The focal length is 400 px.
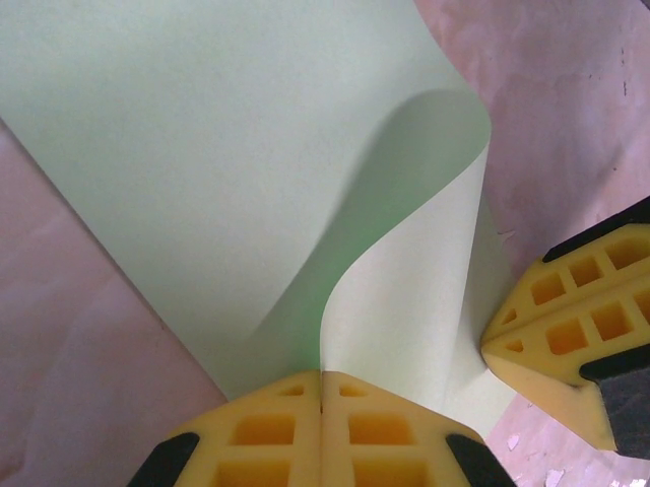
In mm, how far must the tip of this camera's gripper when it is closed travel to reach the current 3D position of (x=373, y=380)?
18

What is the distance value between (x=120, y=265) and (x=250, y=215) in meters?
0.027

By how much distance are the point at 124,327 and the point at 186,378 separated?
0.055 ft

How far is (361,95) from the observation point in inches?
3.88

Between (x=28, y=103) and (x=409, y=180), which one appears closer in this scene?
(x=28, y=103)

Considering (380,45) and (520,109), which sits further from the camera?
(520,109)

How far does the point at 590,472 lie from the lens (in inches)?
7.49

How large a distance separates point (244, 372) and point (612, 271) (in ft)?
0.334

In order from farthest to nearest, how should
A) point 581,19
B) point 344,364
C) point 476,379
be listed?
point 581,19, point 476,379, point 344,364

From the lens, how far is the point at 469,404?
13.3 cm

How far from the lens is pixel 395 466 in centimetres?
5.9

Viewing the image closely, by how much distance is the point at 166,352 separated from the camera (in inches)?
3.09

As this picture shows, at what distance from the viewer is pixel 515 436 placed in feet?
0.497

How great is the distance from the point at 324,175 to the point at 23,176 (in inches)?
2.28

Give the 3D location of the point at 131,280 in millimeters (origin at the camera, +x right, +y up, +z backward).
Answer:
(-35, -6, -74)

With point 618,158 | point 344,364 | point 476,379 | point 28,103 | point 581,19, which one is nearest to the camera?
point 28,103

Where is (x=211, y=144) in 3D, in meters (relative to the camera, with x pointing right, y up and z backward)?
(-0.021, 0.020, -0.080)

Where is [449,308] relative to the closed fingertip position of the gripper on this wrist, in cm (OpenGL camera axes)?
(3.7, 1.6, -2.1)

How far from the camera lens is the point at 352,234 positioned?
0.100 meters

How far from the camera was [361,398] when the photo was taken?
3.03 inches

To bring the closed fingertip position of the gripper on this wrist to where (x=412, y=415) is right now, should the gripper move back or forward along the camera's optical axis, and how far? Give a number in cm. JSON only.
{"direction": "back", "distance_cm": 2.3}

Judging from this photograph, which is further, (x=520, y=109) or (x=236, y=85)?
(x=520, y=109)

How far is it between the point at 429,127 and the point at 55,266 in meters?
0.095

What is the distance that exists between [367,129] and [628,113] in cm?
16.0

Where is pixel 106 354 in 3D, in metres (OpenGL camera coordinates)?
(-0.039, -0.020, -0.073)

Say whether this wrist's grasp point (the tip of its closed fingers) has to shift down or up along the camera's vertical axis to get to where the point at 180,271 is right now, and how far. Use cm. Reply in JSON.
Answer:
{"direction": "up", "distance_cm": 2.9}

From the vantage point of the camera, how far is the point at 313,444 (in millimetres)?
61
